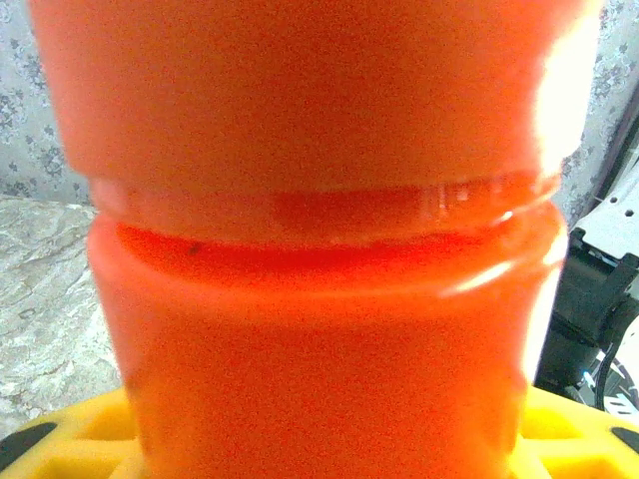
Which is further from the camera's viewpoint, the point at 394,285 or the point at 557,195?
the point at 557,195

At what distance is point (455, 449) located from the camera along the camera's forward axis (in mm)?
56

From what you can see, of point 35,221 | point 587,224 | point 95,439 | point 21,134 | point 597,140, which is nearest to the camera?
point 95,439

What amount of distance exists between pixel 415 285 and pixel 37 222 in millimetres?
581

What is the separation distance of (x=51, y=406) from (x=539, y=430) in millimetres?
330

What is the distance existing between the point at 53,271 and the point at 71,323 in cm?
9.3

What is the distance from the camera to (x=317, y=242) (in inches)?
1.94

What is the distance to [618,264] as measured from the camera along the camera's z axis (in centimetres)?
31.4

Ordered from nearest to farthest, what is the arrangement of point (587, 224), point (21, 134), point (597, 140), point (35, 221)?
point (587, 224) < point (35, 221) < point (21, 134) < point (597, 140)

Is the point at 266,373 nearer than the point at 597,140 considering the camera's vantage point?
Yes

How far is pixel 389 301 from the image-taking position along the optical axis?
0.047m

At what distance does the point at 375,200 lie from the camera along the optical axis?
0.155 feet

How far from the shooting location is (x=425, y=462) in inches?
2.16

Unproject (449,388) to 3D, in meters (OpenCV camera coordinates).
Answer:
(0.017, 0.020, 0.052)

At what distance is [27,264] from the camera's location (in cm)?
41.5

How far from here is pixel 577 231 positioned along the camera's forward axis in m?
0.344

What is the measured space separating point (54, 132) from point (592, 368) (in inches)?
29.82

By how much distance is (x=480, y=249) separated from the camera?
0.173ft

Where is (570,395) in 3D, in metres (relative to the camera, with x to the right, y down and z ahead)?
(0.238, 0.150, 0.374)

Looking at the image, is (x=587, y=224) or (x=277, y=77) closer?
(x=277, y=77)

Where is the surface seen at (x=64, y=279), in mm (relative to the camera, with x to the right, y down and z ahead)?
(-271, 41, 404)

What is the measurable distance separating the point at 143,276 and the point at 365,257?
2.9 cm

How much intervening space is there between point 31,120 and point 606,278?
2.399ft
